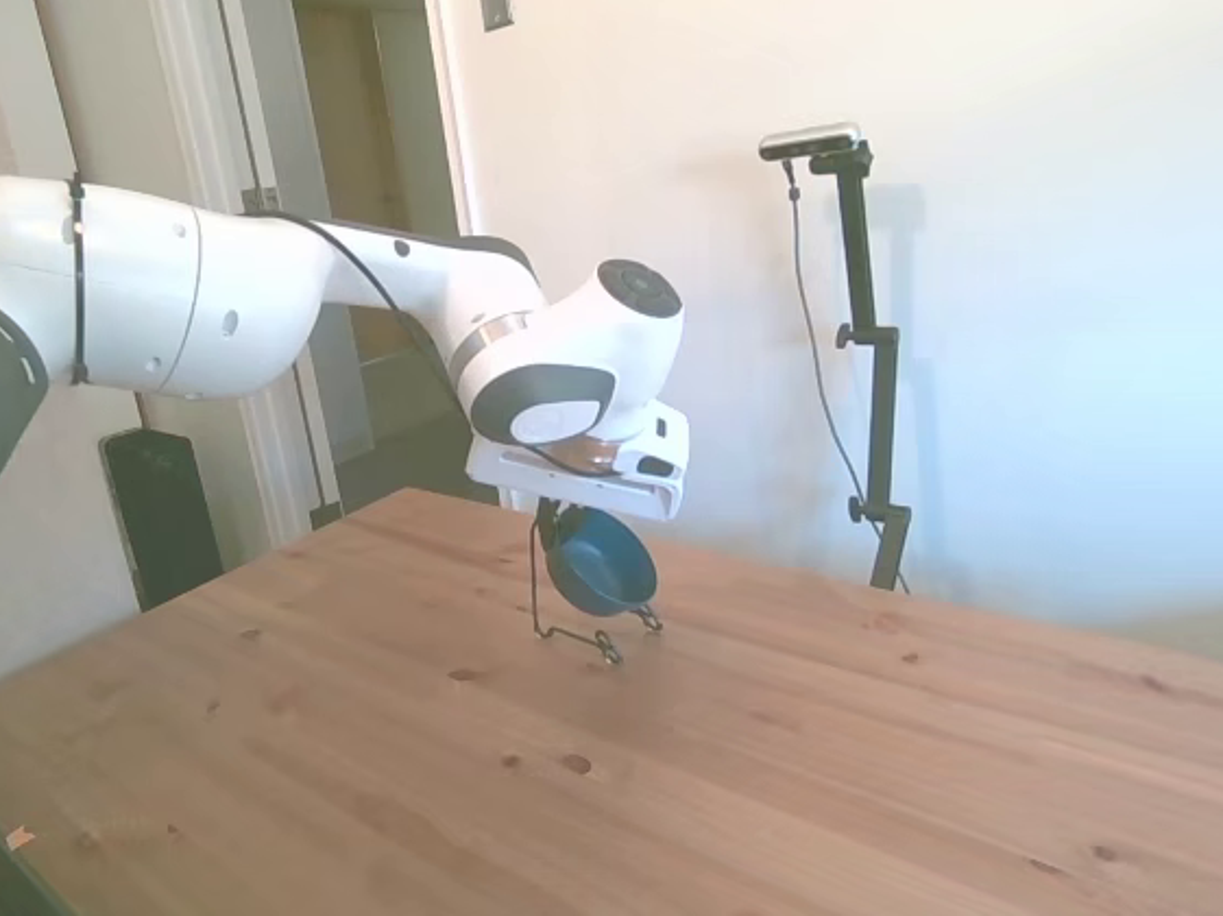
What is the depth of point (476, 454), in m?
0.772
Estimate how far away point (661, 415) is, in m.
0.754
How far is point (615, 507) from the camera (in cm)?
79.5
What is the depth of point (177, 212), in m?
0.464
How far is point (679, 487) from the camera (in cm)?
75.3
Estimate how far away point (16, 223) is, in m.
0.407
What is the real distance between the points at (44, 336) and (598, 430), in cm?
40.3
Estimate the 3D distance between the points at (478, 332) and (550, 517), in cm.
27.0
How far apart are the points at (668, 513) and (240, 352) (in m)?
0.445
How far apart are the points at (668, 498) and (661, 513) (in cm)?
2.6
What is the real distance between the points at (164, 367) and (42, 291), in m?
0.070
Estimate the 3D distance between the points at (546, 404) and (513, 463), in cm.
17.3
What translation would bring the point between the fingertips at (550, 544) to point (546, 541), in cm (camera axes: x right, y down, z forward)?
-0.5, -0.6, -2.1
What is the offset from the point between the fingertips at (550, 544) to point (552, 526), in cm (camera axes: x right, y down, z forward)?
0.1, -2.4, -4.0
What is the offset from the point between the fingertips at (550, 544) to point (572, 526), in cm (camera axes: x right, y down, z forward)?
2.0, -2.5, -4.5
